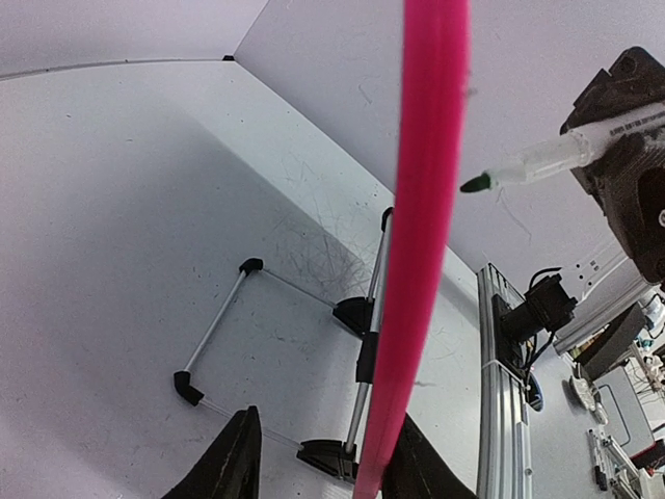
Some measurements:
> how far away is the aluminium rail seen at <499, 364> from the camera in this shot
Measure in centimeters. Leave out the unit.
48.4
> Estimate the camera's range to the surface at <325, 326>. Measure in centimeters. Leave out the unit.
34.1
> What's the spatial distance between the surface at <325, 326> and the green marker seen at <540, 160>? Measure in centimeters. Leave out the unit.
29.4
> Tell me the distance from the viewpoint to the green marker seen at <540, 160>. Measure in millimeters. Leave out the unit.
69
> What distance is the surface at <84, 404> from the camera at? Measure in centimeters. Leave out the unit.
16.5
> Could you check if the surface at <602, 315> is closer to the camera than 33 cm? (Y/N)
N
